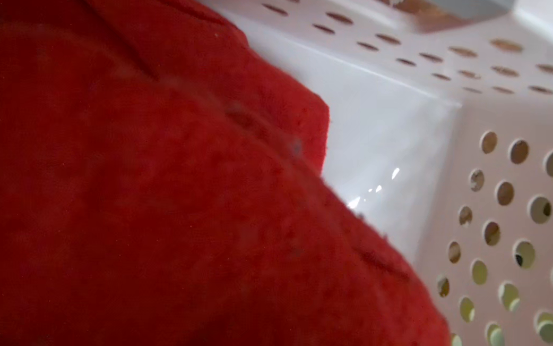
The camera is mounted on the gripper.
Input: Taking depth into account, what's the distance between point <519, 187> and point <534, 144> (cm)? Return JSON.
Output: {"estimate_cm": 1.5}
Input: Going by depth from the camera, is point <377, 151> the nearer one relative to point <320, 124>? Return JSON.
Output: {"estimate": false}
Input: Depth to point <338, 100>, please. I need it in cm. Return JSON.
Output: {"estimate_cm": 13.3}
Input: Point <534, 144> is how far from the camera (cm)? Return JSON.
Output: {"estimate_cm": 10.2}
Input: How far into the scene is point <386, 36>, counting from the camera (cm)? Return JSON.
Output: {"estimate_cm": 9.2}
